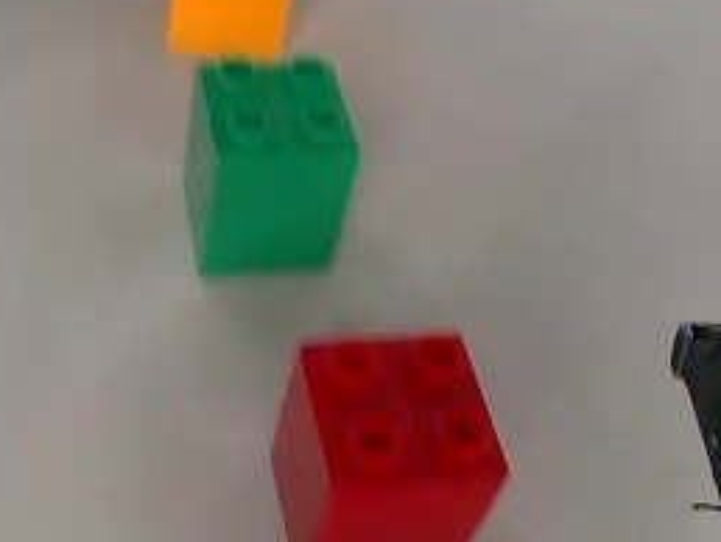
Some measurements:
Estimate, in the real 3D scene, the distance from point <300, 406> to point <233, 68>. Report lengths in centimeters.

It comes to 8.4 centimeters.

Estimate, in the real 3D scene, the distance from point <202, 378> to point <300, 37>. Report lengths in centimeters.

It comes to 12.1 centimeters.

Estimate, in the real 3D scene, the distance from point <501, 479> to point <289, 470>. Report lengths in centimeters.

It comes to 4.2 centimeters.

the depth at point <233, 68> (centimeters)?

Close to 24.3 centimeters.

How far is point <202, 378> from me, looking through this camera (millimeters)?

236 millimeters, roughly.

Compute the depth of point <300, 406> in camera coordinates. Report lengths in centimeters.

I'd estimate 19.8 centimeters.

